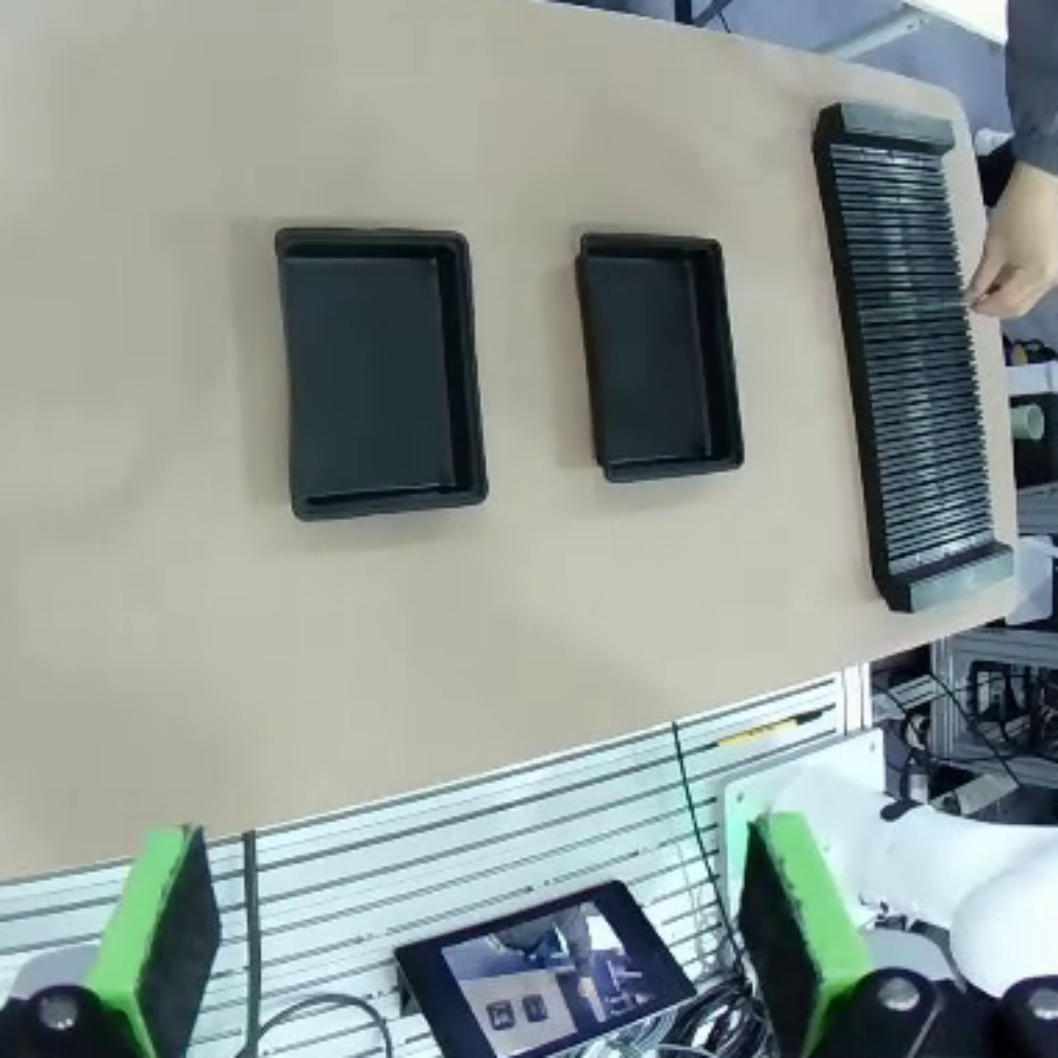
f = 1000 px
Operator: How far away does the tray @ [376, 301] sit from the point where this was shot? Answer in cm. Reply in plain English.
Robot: From the viewpoint of this photo, the tray @ [376, 301] is 67.9 centimeters away.
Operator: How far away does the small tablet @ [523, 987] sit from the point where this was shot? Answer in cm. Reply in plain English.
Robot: From the viewpoint of this photo, the small tablet @ [523, 987] is 83.3 centimeters away.
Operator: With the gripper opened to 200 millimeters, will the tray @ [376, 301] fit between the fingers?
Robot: Yes.
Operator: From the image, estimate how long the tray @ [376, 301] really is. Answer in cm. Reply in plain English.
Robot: The actual length of the tray @ [376, 301] is close to 19.0 centimeters.
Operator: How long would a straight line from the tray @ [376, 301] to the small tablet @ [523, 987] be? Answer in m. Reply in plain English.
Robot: The small tablet @ [523, 987] lies at a distance from the tray @ [376, 301] of about 0.596 meters.
